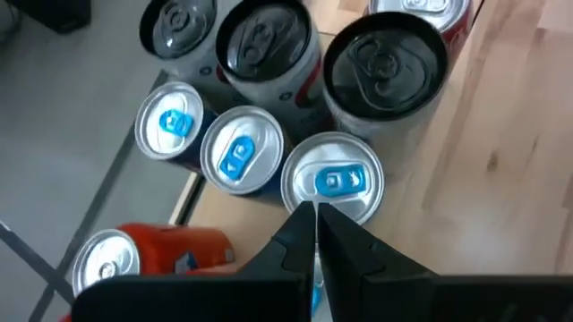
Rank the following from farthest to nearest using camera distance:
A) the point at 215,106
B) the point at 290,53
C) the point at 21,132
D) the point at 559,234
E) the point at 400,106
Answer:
the point at 21,132
the point at 559,234
the point at 215,106
the point at 290,53
the point at 400,106

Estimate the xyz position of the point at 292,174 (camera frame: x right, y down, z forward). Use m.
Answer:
(0.002, 0.006, 0.152)

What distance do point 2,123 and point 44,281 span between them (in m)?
1.13

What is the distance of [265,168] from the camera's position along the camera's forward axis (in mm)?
157

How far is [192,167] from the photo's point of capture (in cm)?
19.0

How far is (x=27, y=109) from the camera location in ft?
6.01

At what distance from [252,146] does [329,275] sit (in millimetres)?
93

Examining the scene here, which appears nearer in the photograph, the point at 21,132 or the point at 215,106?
the point at 215,106

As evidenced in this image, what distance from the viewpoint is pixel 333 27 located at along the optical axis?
0.37 meters

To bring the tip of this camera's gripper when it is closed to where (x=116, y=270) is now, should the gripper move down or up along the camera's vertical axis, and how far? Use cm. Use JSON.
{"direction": "down", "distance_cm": 4.9}

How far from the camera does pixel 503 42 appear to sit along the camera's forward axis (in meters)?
0.30

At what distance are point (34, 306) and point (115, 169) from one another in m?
0.79

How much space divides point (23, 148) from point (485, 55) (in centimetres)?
234.4

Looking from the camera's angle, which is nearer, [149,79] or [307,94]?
[307,94]

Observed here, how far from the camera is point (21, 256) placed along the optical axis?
1.57 meters

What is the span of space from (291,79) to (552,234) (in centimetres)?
28.0

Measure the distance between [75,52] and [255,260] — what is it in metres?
2.33

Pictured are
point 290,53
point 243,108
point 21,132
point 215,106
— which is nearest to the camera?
point 290,53

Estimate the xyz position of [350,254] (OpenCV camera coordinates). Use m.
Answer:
(0.014, 0.021, 0.066)

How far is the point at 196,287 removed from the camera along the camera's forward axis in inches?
1.35

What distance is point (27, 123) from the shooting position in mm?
1804

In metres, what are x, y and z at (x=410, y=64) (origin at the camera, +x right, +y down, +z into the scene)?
(0.053, -0.043, 0.126)

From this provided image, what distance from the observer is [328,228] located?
3.28 inches

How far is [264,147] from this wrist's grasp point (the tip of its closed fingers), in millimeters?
63

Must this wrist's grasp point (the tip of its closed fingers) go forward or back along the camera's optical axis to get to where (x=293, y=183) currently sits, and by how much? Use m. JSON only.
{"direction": "forward", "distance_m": 0.041}

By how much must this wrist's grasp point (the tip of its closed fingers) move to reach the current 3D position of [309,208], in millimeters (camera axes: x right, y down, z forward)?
(-3, -4, -12)
